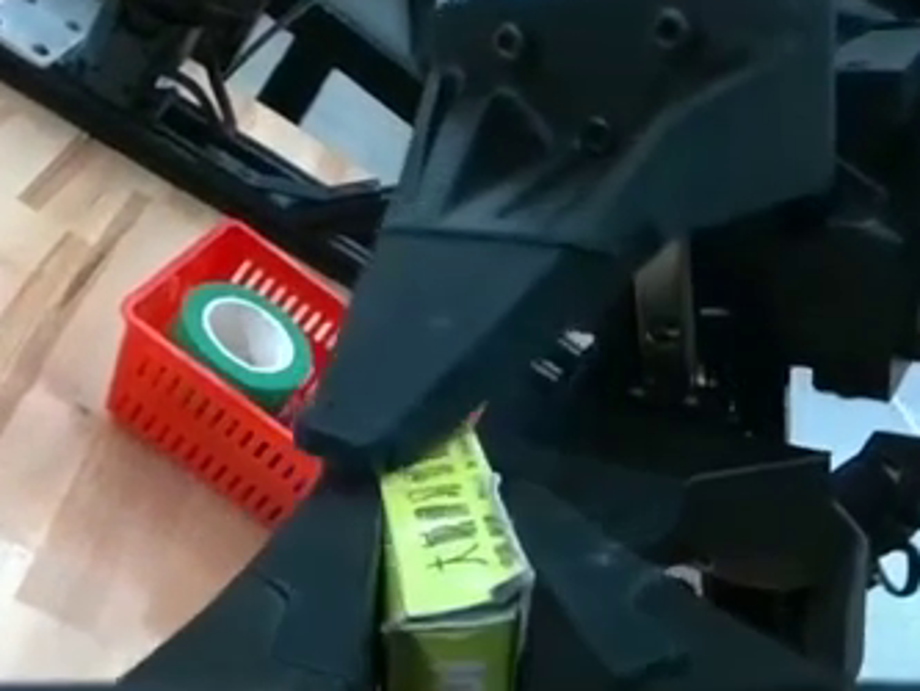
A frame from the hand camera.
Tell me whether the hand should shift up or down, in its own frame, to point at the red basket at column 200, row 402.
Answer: Move down.
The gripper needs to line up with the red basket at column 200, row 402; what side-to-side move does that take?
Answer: About 7.1cm to the left, I think.
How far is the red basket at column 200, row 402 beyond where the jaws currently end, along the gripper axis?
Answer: Roughly 24.2cm ahead of the tips.
